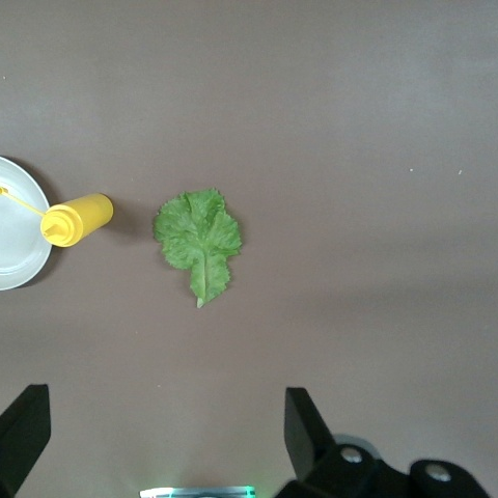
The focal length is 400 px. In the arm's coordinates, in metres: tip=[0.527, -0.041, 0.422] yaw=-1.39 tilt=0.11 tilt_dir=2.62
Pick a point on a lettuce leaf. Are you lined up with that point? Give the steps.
Lettuce leaf: pixel (198, 237)
Going straight down, the gripper lands at: (206, 236)
Offset right in the picture: about -0.011 m
Offset up in the picture: about -0.001 m
Picture right, in the arm's axes = (cos(yaw), sin(yaw)) = (cos(-1.39), sin(-1.39)) = (0.180, -0.984)
Picture up, in the arm's axes = (-sin(yaw), cos(yaw)) = (0.984, 0.180)
Move = offset right * picture right + offset up * picture up = -0.011 * (0.180, -0.984) + (-0.001) * (0.984, 0.180) = (-0.003, 0.011) m
Goal = tip + move = (0.527, -0.041) + (-0.003, 0.011) = (0.524, -0.030) m
Length of the move = sqrt((-0.003)^2 + 0.011^2) = 0.011 m
Lined up (within 0.02 m)? 0.011 < 0.02, so yes
